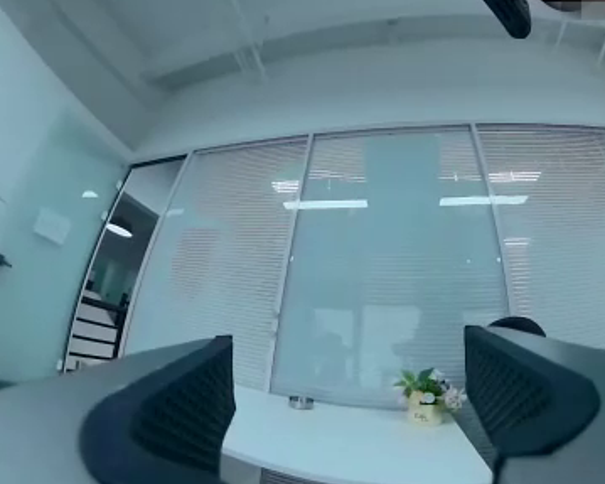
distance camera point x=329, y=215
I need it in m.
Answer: 1.4 m.
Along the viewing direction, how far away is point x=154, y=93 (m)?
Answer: 2.5 m.
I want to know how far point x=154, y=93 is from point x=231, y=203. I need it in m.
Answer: 2.1 m.
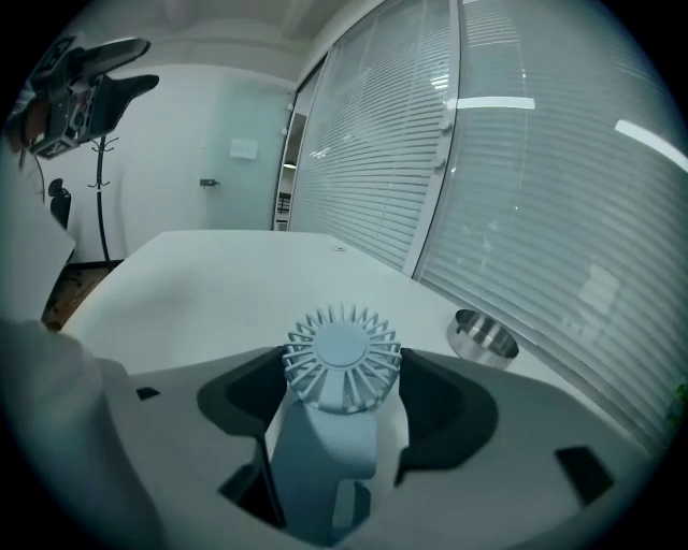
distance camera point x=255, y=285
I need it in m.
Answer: 0.2 m.
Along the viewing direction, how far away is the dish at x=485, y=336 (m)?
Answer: 0.2 m.
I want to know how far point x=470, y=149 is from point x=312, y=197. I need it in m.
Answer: 0.8 m.
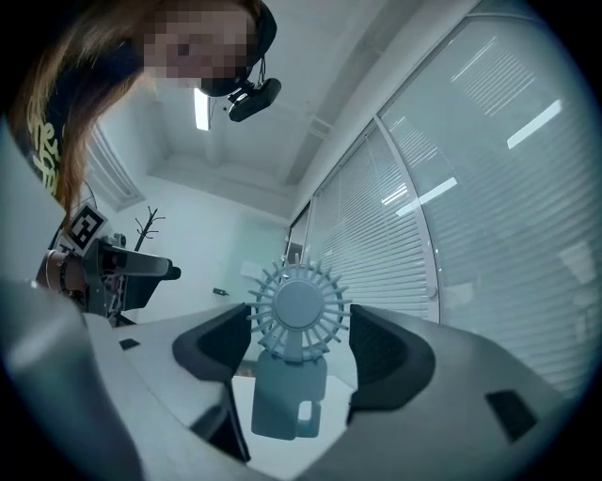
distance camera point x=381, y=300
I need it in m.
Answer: 0.5 m.
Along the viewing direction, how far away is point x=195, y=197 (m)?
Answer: 2.0 m.
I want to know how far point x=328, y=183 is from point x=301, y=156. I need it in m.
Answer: 1.3 m.
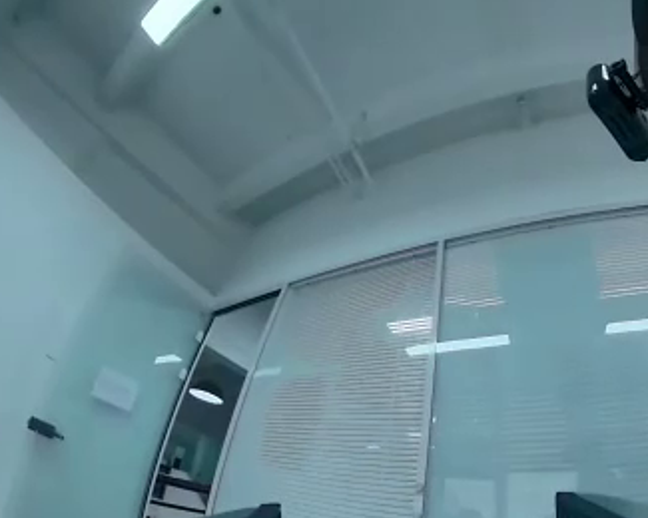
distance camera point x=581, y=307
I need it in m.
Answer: 0.8 m.
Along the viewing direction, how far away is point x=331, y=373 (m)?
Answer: 1.3 m.
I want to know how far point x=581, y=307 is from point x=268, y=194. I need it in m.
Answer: 2.7 m.
